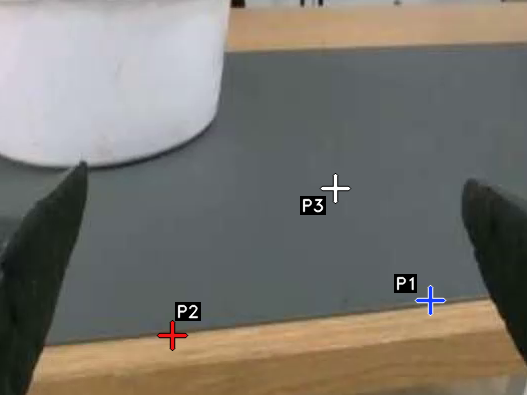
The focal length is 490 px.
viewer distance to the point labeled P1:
25.0 cm
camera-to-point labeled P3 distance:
33.1 cm
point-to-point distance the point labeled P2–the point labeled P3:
14.9 cm
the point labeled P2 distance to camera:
22.6 cm
